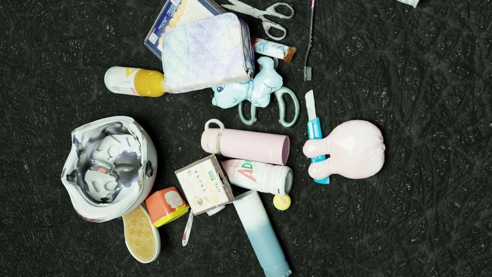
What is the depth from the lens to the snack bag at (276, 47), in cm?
75.2
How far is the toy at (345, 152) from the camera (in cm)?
72.0
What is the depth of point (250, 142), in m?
0.762
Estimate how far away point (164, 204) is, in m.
0.864
